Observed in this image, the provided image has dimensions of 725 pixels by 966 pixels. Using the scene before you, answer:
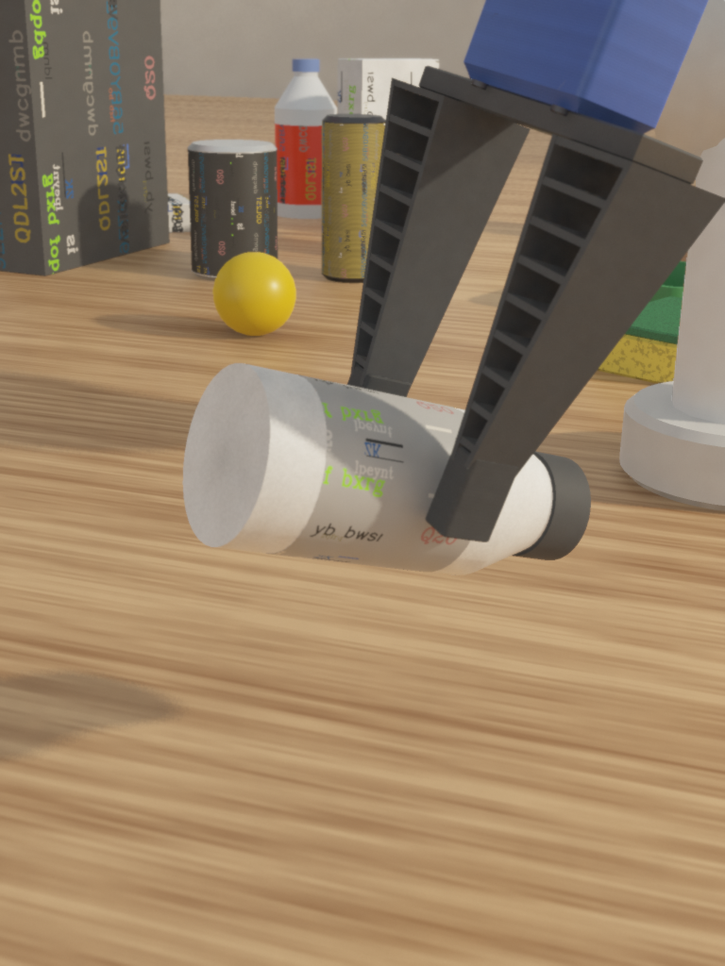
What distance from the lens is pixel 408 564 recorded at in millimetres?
309

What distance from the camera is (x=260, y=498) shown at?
272mm

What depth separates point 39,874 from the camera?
11.91 inches

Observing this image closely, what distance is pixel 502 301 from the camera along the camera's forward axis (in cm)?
27.5

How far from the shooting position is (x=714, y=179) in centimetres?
52.3

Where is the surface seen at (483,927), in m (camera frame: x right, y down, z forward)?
(0.029, 0.105, 0.287)

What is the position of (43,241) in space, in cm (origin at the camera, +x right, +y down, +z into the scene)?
(-26.7, -20.3, 101.5)

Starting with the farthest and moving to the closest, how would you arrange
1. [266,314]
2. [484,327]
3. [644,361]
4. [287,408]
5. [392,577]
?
[484,327]
[266,314]
[644,361]
[392,577]
[287,408]

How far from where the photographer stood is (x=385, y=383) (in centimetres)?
32.8

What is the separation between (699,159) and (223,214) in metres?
0.773

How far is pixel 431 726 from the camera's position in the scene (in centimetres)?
37.0

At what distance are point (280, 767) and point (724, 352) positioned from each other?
29.9 cm

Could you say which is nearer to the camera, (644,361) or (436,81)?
(436,81)

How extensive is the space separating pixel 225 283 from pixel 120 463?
255mm

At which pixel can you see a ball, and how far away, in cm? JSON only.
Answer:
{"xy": [254, 293], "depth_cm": 80.3}

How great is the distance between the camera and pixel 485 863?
30.9cm

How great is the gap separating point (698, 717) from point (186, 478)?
0.596 feet

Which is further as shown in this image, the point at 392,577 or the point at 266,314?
the point at 266,314
